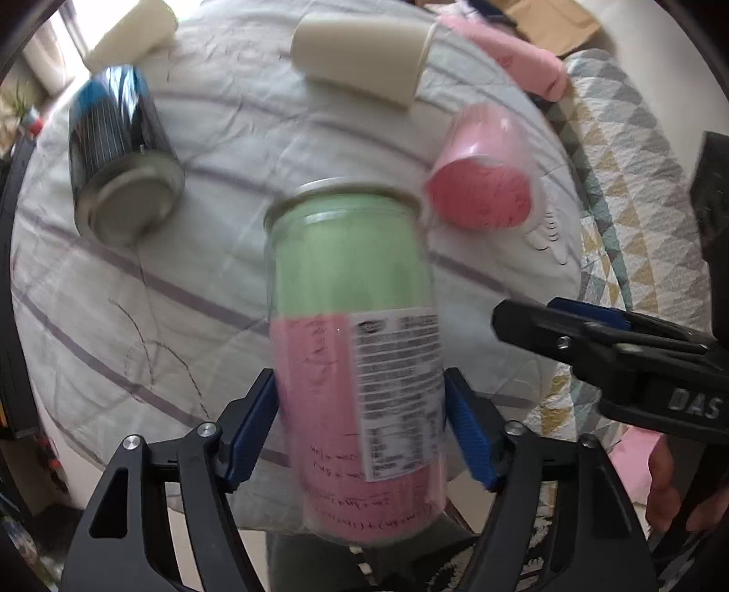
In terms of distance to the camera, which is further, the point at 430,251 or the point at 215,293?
the point at 430,251

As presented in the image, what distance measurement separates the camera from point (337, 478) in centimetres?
7.9

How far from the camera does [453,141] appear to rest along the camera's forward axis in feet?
0.410

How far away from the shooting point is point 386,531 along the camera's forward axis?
2.95 inches

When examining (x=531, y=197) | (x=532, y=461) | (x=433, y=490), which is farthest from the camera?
(x=531, y=197)

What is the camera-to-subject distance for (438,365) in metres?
0.096

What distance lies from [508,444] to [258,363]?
113 millimetres

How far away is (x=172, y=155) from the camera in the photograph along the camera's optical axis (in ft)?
0.324

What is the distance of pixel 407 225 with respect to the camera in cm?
9.5

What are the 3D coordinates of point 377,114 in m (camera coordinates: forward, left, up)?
(0.161, -0.013, 0.125)

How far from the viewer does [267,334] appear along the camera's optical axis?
131 millimetres

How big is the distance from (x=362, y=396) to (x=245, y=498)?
0.108 meters

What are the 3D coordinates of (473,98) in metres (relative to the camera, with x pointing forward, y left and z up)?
(0.184, -0.101, 0.177)

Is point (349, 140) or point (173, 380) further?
point (349, 140)

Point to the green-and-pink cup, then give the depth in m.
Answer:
(356, 347), 0.083 m

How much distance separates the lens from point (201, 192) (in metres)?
0.132

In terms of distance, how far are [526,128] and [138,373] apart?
1.158ft
